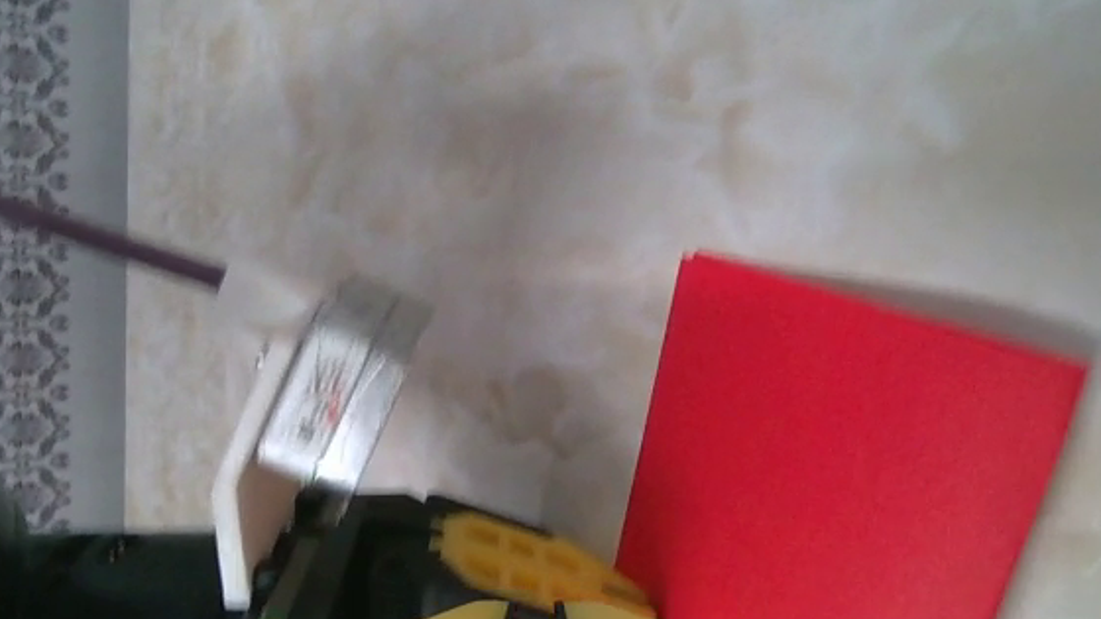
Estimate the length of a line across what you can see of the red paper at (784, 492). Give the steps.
Physical size ≈ 9.3 cm
Edges: (642, 451), (1015, 560)
Size in the image = √((1015 − 642)² + (560 − 451)²) = 389 px
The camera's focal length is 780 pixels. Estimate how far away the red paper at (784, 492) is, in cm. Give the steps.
Depth = focal length × physical size ÷ size in the image = 780 × 9.3 ÷ 389 = 18.6 cm
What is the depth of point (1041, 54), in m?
0.140
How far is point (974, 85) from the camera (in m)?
0.149
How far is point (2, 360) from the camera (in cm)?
62.7
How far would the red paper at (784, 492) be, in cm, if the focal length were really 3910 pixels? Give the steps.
Depth = focal length × physical size ÷ size in the image = 3910 × 9.3 ÷ 389 = 93.5 cm
